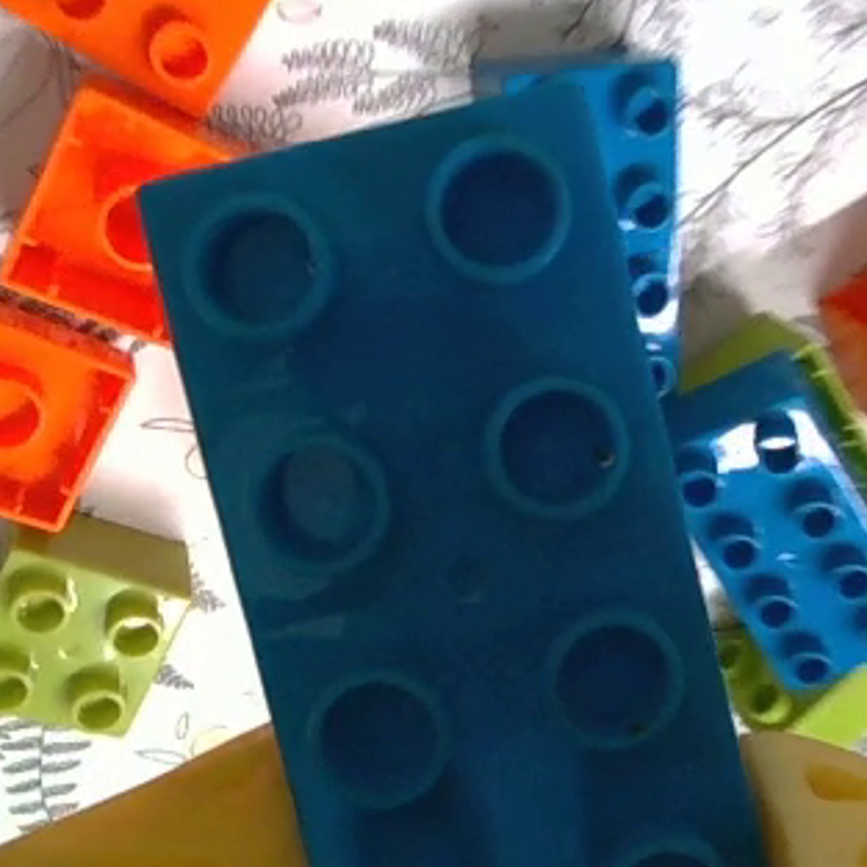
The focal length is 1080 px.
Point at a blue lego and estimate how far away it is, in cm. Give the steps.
Location: (436, 447)
Edges: (246, 620), (679, 513)
Size in pixels = √((679 - 246)² + (620 - 513)²) = 446 px
True size ≈ 3.1 cm
Depth = focal length · true size / size in pixels = 1080 · 3.1 / 446 = 7.5 cm
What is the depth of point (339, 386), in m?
0.07
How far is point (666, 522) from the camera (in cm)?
7.5
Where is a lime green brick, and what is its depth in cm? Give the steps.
Location: (90, 599)
Edges: (33, 719), (119, 527)
Size in pixels = √((119 - 33)² + (719 - 527)²) = 210 px
True size ≈ 3.5 cm
Depth = focal length · true size / size in pixels = 1080 · 3.5 / 210 = 18.0 cm
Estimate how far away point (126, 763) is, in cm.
22.0
